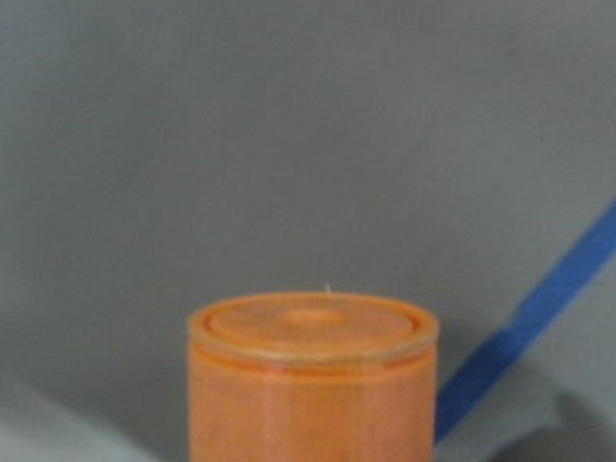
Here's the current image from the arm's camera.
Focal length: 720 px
Operator: What is the true 3D distance from the spot at (196, 120) to the spot at (243, 411)? Give it in cm. Just the number.
Robot: 7.9
Operator: what depth is the spot at (42, 413) at
Give it in cm. Just the number.
Robot: 18.0
Operator: what is the distance from camera to the spot at (196, 120) minus the distance to the spot at (408, 408)
Give it in cm. Just the number.
Robot: 4.6
Operator: How far away does the spot at (543, 106) sit from the point where this was shot? Give it in cm. Just the number.
Robot: 18.2
Operator: For this image, is the camera closer to the spot at (377, 142) or not, when compared with the spot at (243, 411)? Answer yes or no.
Robot: no
Operator: What's the depth to the spot at (25, 139)? Give it in cm. Just the number.
Robot: 17.0
